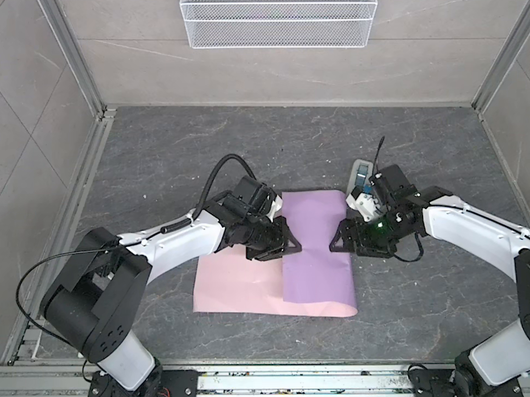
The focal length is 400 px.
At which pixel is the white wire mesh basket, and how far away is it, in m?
(215, 18), 0.952 m
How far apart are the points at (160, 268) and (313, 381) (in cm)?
44.4
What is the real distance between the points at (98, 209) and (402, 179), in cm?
73.6
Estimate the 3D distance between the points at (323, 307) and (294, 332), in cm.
7.9
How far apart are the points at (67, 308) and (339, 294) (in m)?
0.515
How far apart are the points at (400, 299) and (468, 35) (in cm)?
70.9
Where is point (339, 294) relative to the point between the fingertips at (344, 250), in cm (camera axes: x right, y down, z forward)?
-2.3, 6.7, -7.7
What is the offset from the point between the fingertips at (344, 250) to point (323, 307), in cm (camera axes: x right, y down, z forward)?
-4.8, 11.4, -2.7
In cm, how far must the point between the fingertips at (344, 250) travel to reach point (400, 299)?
15.8
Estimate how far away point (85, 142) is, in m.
1.213
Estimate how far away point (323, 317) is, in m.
0.837
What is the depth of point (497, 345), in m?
0.590
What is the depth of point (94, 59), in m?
1.139
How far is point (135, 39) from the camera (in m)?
1.085
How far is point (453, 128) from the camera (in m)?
1.187
